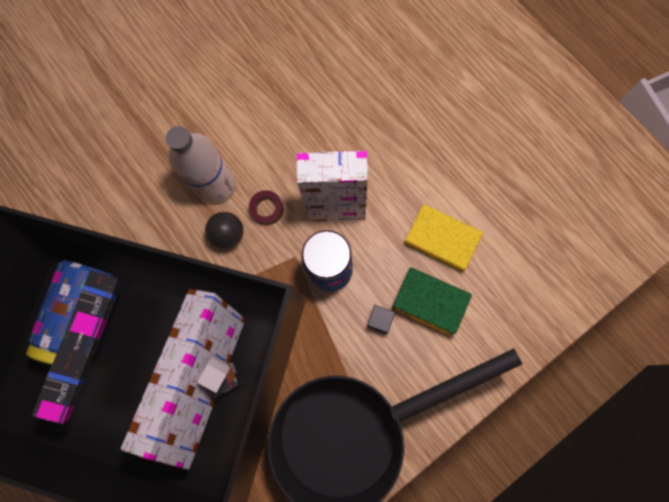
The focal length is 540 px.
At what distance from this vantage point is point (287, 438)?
30.17 inches

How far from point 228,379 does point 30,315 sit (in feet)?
1.068

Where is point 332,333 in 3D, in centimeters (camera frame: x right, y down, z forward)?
(-0.2, 12.1, 79.9)

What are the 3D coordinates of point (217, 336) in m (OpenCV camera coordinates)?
(-0.154, 0.112, 0.716)

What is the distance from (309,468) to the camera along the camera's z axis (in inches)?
29.80

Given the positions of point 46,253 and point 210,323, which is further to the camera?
point 46,253

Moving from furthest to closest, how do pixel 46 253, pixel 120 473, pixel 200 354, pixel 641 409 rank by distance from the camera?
pixel 641 409 → pixel 46 253 → pixel 120 473 → pixel 200 354

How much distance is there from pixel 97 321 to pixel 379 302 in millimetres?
388

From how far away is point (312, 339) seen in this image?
0.797 metres

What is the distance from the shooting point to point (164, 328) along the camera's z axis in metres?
0.807

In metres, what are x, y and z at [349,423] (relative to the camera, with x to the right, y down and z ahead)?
(0.021, 0.243, 0.767)

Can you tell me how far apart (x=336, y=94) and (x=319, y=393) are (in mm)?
468

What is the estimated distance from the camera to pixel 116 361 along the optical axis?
0.800 m

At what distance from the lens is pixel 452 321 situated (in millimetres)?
758

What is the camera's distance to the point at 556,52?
34.54 inches

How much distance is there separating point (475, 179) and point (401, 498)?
0.895 m

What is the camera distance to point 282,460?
73.6 centimetres

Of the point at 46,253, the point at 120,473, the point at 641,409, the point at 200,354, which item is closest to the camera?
the point at 200,354

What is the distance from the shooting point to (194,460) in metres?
0.766

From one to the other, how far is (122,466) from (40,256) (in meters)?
0.328

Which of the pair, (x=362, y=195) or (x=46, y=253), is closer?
(x=362, y=195)

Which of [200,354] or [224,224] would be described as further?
[224,224]

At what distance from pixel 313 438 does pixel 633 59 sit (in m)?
1.463
